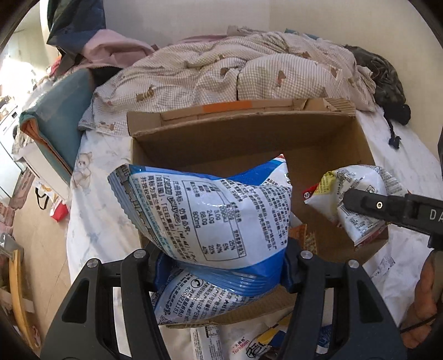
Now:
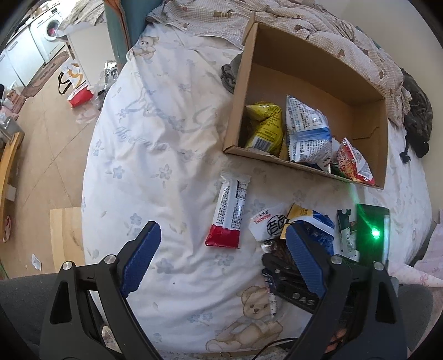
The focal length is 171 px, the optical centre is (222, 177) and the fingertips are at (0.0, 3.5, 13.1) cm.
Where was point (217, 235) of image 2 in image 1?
out of view
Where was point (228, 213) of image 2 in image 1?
[205, 352]
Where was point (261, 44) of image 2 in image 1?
[158, 152]
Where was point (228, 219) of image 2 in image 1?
[207, 356]
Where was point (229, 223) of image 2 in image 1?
[209, 358]
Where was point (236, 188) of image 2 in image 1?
[204, 329]
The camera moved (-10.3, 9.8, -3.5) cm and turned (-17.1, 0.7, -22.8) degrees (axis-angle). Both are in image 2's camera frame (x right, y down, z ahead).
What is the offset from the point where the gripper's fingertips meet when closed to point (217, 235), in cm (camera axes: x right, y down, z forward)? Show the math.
Match in image 1: out of view, so can't triangulate
Depth: about 19.8 cm
Right of the camera: about -0.6 cm
Down from the camera: about 7.0 cm
Offset = (right, down, depth) - fingertips = (-0.6, 7.0, 19.8) - (0.0, 3.5, 13.1) = (-0.6, 3.5, 6.7) cm
Would closing now pinch that exact spot? no
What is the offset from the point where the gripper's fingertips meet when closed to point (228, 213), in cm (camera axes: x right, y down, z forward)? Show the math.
Match in image 1: (205, 352)
Lens distortion: too large to triangulate
Depth: about 21.0 cm
Right of the camera = (x - centre x) * depth / focal length = (228 - 222) * 21.0 / 171 = 0.7 cm
Down from the camera = (y - centre y) * depth / focal length = (213 - 177) * 21.0 / 171 = 4.4 cm
Offset = (right, down, depth) - fingertips = (0.7, 4.4, 21.0) - (0.0, 3.5, 13.1) = (0.7, 0.9, 7.9) cm
Would closing now pinch that exact spot? no
